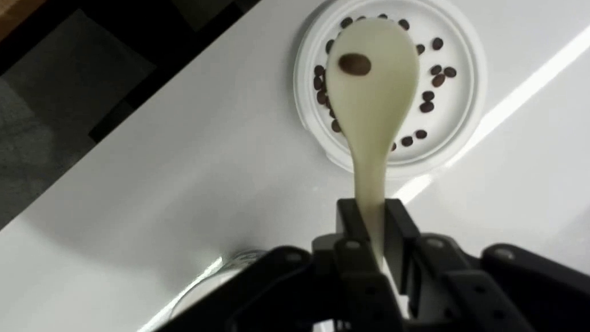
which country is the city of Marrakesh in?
Marrakesh is in Morocco.
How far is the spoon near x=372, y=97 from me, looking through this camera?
Approximately 17.5 cm.
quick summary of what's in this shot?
A black gripper holds a pale spoon with one dark brown bean on it, above a round white dish or lid with more beans scattered on it, all on a white surface.
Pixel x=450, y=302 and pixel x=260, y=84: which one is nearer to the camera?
Pixel x=450, y=302.
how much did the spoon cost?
The photo can't tell me what the spoon cost.
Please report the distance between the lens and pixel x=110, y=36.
Approximately 122.3 cm.
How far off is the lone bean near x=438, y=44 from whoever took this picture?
Approximately 33.2 cm.
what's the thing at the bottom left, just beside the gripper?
It looks like a clear, round-rimmed container, only partly in view.
